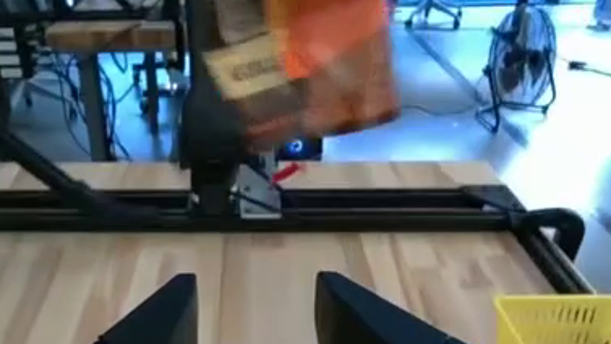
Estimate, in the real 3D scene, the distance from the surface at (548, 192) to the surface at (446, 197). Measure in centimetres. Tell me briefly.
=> About 200.2 cm apart.
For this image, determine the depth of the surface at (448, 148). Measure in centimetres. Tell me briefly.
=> About 285.2 cm.
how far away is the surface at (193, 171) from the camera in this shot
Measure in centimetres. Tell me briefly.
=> Roughly 61.9 cm from the viewpoint.
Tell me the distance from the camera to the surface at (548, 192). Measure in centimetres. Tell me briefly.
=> Roughly 251.3 cm from the viewpoint.
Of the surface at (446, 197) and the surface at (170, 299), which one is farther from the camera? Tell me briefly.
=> The more distant is the surface at (446, 197).
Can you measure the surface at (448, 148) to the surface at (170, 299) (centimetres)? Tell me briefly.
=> My estimate is 286.4 cm.
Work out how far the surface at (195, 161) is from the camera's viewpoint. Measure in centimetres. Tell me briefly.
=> Roughly 60.0 cm from the viewpoint.
